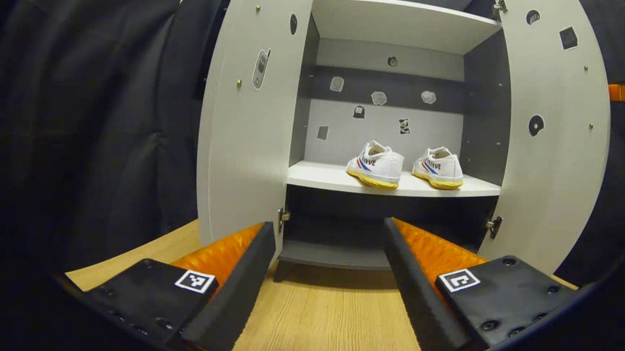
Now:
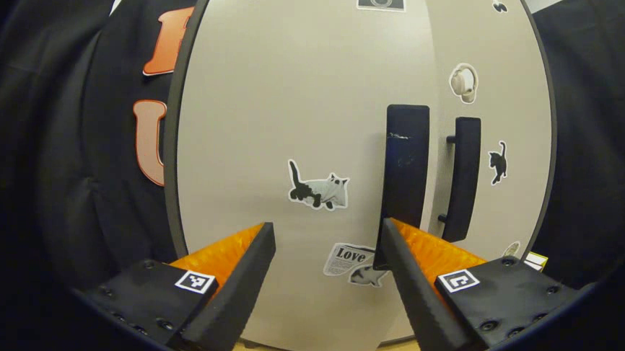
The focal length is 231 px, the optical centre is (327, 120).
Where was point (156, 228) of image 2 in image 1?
hidden
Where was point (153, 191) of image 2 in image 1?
hidden
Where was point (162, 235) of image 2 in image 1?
hidden
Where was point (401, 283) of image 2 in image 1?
on the gripper
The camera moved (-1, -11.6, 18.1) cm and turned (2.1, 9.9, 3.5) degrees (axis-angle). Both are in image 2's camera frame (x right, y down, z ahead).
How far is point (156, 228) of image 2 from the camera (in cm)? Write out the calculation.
Match in image 1: hidden, so can't triangulate
Depth: about 62.8 cm
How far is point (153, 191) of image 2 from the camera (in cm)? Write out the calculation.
Match in image 1: hidden, so can't triangulate
Depth: about 61.9 cm
